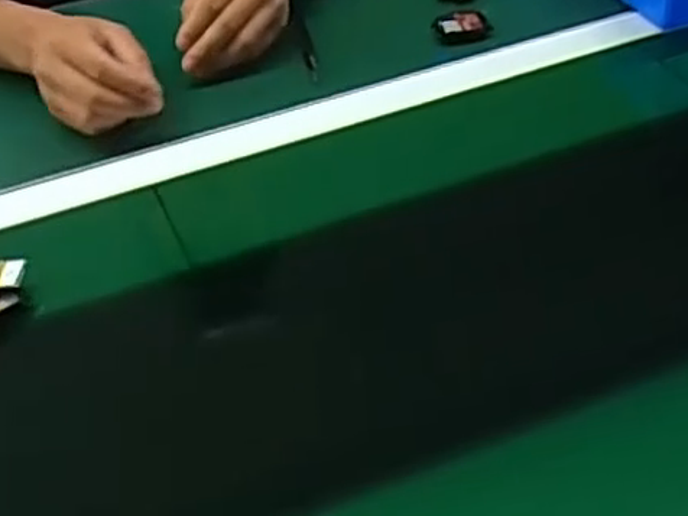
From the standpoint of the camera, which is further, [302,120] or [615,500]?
[302,120]

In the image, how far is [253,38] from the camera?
75.9 centimetres

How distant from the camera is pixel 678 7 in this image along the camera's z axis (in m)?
0.743

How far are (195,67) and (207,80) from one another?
0.047ft

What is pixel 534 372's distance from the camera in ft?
2.364

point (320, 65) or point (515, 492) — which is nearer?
point (515, 492)

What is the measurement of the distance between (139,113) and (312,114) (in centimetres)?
12.9

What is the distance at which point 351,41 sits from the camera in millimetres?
791

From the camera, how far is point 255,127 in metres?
0.714

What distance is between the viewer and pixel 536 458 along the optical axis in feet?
1.722

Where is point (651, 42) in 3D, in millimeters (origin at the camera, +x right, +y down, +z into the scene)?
(260, -183, 779)

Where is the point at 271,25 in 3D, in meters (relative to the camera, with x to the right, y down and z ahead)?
(-0.060, -0.192, 0.768)

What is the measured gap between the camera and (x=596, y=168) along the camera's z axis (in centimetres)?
71.3

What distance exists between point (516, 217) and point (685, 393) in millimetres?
223

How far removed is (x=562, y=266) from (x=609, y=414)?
0.195m

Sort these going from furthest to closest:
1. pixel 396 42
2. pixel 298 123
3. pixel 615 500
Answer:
pixel 396 42 > pixel 298 123 > pixel 615 500

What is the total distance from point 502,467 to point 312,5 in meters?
0.498

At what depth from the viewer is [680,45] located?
0.775 meters

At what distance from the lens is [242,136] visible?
714 mm

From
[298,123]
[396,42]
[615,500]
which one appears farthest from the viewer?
[396,42]

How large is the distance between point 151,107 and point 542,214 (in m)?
0.310

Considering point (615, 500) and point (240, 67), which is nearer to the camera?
point (615, 500)

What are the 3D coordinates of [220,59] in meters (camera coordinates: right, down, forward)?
(-0.099, -0.160, 0.754)
